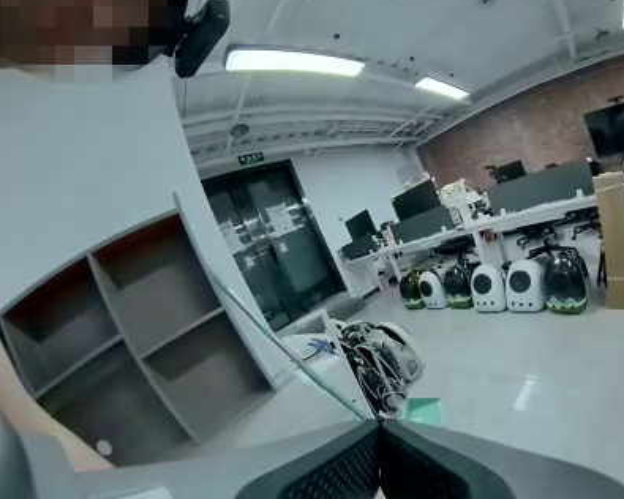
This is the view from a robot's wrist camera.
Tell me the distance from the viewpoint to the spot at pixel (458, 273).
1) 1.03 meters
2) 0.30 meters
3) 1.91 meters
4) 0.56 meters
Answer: 3
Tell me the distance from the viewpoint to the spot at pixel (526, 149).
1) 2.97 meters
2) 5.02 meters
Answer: 1
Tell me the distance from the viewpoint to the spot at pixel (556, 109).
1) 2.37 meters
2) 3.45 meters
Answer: 1
